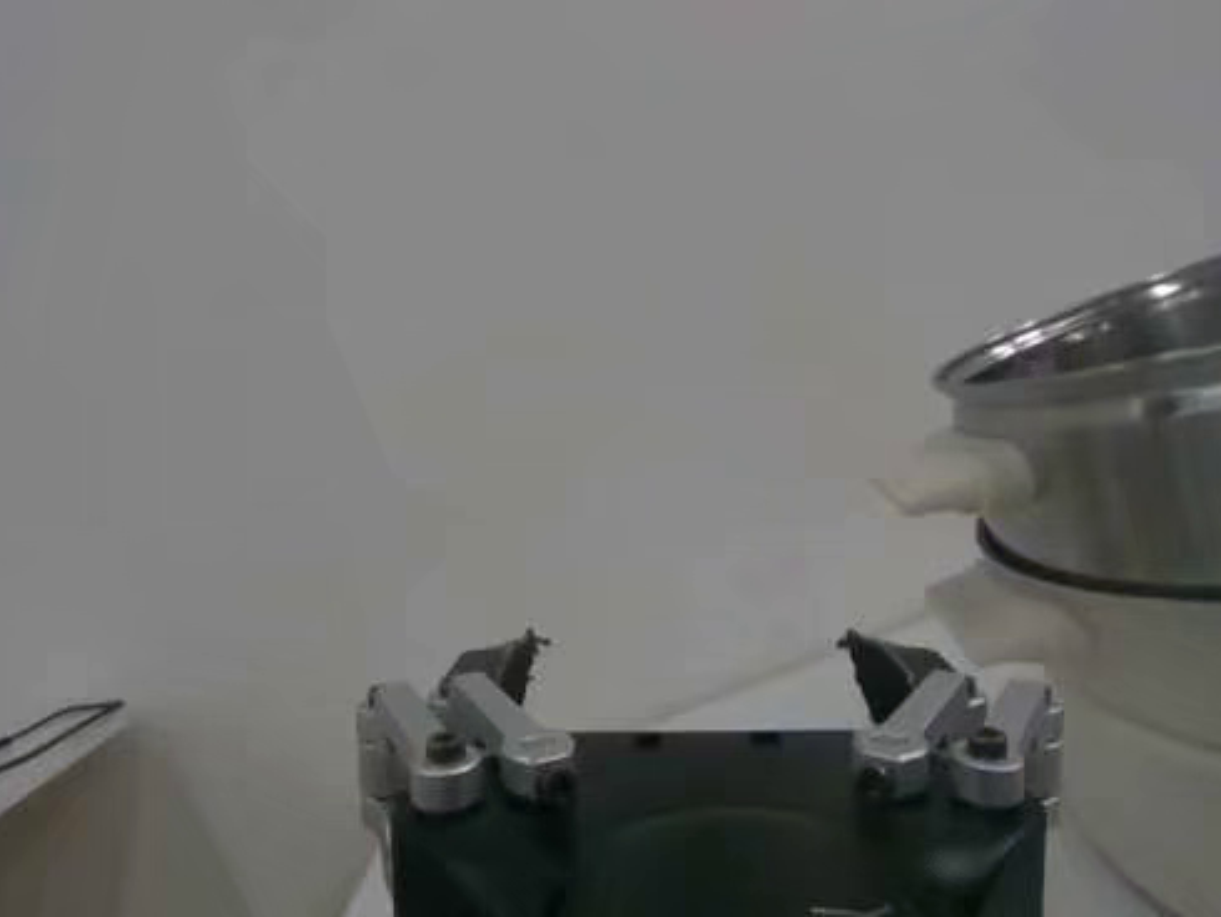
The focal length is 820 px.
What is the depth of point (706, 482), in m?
0.656
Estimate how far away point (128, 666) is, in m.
0.654
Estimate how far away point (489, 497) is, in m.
0.650
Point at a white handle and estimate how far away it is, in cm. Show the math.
Location: (970, 477)
Opposite edges: (898, 473), (1032, 473)
Span in the image = 1032 - 898 = 134 px
Physical span ~ 4.7 cm
Depth = focal length * physical span / span in the image = 820 * 4.7 / 134 = 28.8 cm
